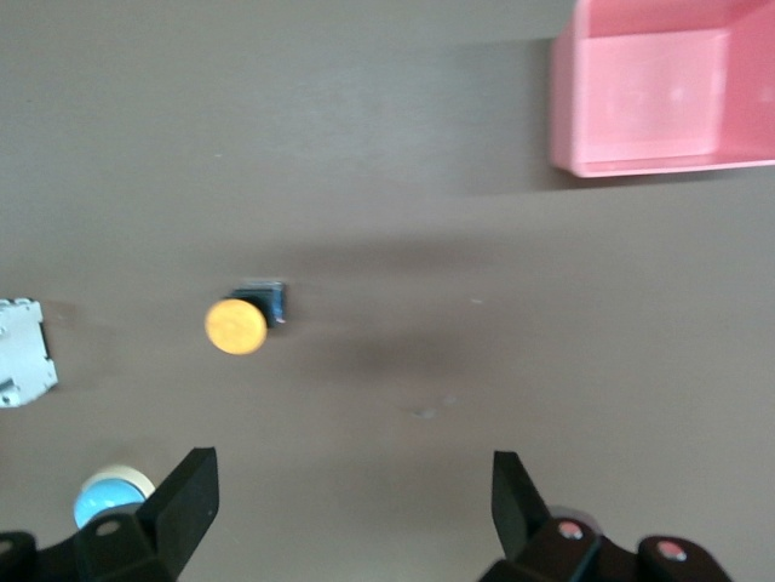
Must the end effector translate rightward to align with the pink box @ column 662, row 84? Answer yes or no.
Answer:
Yes
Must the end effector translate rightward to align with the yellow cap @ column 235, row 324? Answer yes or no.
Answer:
No
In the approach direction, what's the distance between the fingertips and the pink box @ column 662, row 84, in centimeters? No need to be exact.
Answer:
Roughly 21 cm.
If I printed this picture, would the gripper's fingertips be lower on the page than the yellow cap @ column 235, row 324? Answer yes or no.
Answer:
Yes.
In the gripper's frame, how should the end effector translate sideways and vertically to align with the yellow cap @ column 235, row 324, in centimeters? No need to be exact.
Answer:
It's 9 cm left and 2 cm up in the gripper's frame.
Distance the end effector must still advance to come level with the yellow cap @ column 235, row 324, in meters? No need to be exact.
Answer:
Still 0.16 m.
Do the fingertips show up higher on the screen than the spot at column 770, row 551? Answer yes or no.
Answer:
Yes.
